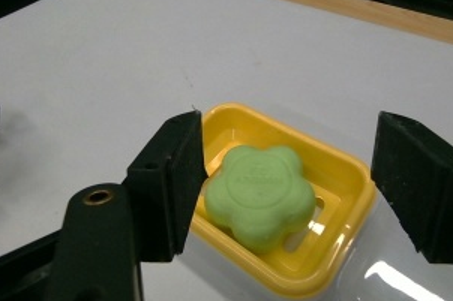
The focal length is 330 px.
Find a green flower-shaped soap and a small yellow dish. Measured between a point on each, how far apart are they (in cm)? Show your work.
Green flower-shaped soap: at (261, 192), depth: about 18.2 cm
Small yellow dish: at (323, 255), depth: about 17.3 cm
Gap across the image: about 4.6 cm
Depth gap = 18.2 - 17.3 = 0.9 cm
Total distance = sqrt(gap across the image^2 + depth gap^2) = sqrt(4.6^2 + 0.9^2) = 4.7 cm
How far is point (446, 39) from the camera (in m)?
0.352
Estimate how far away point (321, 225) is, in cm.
20.5
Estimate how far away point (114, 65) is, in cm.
34.9
